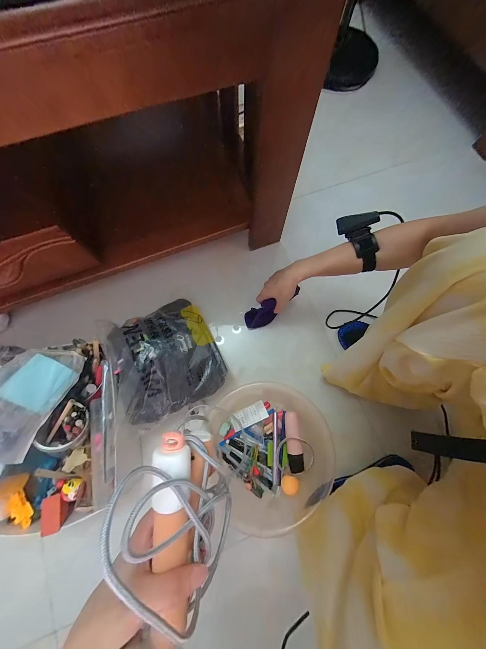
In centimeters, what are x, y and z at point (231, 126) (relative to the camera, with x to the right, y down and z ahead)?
(-1.9, -33.1, 37.4)

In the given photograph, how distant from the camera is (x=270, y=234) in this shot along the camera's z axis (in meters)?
0.66

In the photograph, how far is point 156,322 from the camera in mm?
489

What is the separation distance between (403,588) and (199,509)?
7.60 inches

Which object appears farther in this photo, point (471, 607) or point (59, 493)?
point (59, 493)

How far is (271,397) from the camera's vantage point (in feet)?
1.83

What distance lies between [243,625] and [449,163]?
1.49 m

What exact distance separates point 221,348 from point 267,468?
1.008 ft

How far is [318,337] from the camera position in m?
0.62

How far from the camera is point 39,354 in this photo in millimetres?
376

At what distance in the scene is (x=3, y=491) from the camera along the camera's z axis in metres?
0.42

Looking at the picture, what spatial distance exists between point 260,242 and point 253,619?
898mm

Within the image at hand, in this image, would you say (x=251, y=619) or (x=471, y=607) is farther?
(x=251, y=619)

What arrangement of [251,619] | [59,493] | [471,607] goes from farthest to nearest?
1. [251,619]
2. [59,493]
3. [471,607]

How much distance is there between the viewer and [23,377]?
356 millimetres

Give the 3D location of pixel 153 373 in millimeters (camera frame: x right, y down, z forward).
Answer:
(-182, 99, 455)

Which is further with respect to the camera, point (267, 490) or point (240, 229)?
point (240, 229)

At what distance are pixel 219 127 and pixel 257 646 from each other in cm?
97.1

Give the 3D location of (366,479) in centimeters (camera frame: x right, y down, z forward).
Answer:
(23.7, 29.9, 43.0)

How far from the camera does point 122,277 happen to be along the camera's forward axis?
25.59 inches

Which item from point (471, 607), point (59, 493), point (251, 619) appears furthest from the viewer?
point (251, 619)

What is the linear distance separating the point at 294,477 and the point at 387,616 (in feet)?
1.05

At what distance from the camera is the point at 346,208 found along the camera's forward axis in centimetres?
92.4
